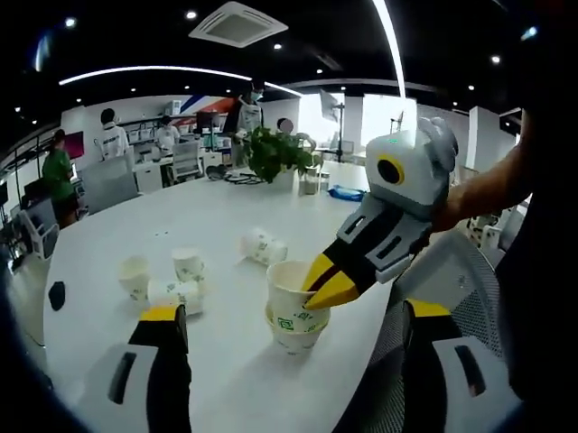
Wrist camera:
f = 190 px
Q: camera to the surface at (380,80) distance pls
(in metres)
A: 3.638 metres, roughly.
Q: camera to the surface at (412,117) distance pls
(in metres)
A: 4.169 metres, roughly.
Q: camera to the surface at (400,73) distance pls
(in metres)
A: 2.500 metres, roughly.
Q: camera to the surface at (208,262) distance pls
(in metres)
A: 0.396 metres, roughly.
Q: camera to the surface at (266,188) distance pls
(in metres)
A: 0.967 metres, roughly.
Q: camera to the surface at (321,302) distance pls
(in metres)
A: 0.148 metres, roughly.
